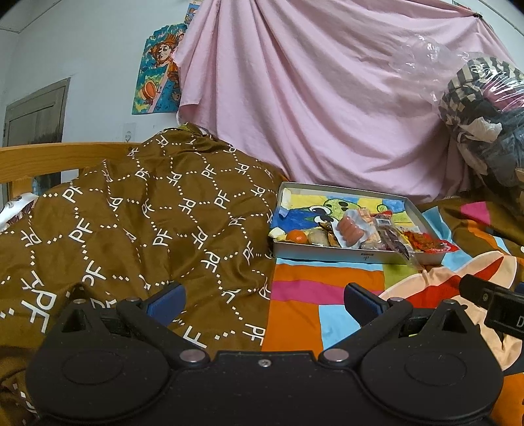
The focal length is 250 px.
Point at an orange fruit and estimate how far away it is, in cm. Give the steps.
Position in the image: (296, 237)
Edges: (286, 235), (307, 238)
Apparent span = √((307 - 286)² + (238 - 235)²) = 21 px
Physical span ≈ 3.8 cm
Depth = focal length · physical span / apparent span = 250 · 3.8 / 21 = 45.2 cm
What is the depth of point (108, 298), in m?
0.17
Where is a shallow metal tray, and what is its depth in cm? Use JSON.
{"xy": [327, 254], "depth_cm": 41.5}
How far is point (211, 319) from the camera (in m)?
0.26
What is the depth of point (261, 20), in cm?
58.3
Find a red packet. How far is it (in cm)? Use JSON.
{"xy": [426, 244], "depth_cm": 41.0}
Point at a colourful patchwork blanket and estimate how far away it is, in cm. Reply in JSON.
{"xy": [327, 295], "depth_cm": 35.8}
